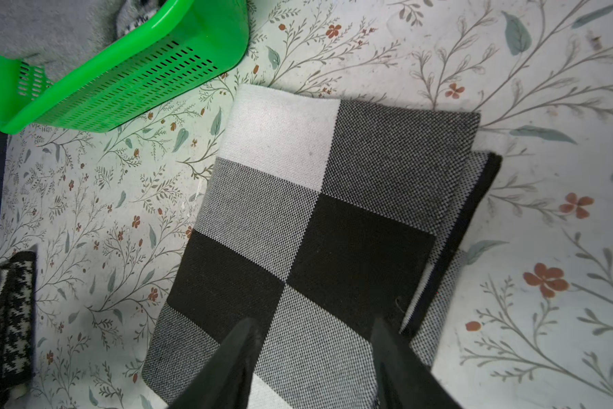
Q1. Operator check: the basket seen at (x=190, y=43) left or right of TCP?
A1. Going by the photo, left.

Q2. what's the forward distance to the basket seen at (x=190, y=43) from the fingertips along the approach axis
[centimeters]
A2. Roughly 19.9 cm ahead of the tips.

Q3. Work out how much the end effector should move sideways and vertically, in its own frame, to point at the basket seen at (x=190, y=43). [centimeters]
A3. Move 12.5 cm to the left and 11.7 cm up.

